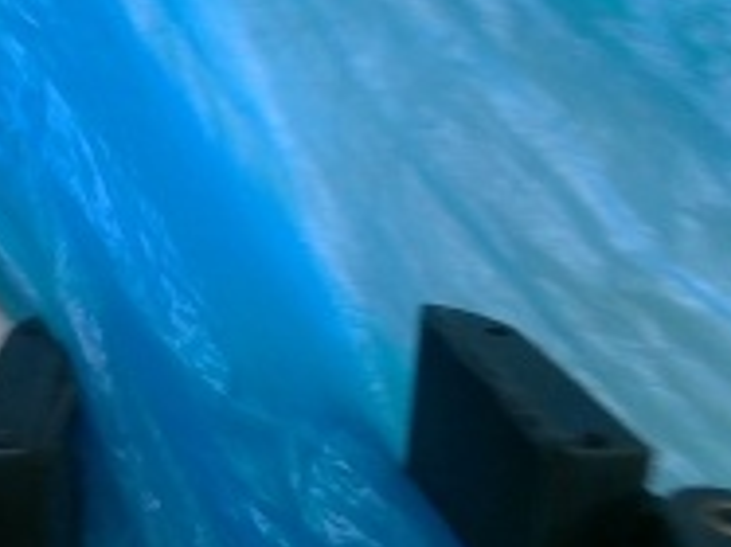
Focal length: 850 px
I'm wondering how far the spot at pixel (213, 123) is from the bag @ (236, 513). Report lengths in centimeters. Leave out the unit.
5.3
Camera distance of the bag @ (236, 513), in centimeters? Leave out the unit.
8.7
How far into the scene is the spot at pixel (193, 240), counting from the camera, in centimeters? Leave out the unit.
10.0
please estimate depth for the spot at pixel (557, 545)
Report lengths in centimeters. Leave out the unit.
7.6
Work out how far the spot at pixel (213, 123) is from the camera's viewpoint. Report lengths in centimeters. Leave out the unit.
11.3
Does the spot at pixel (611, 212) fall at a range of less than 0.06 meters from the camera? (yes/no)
no
